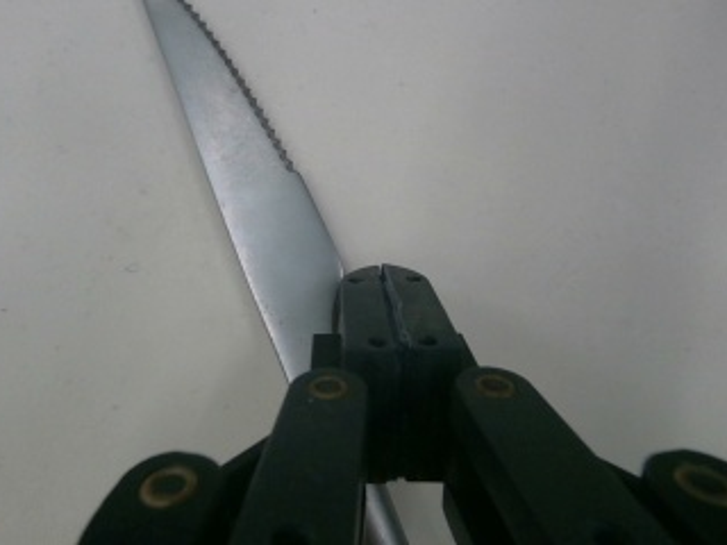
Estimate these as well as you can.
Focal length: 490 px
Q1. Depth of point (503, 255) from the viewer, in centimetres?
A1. Close to 12.1 cm.

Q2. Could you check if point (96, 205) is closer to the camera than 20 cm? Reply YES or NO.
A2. YES

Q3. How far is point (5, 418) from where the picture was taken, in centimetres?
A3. Approximately 10.1 cm.

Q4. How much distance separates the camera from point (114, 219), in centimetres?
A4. Roughly 11.2 cm.

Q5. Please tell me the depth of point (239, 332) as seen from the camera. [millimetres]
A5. 110 mm or so.

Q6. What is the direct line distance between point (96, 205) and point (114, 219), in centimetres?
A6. Around 0.5 cm, point to point.

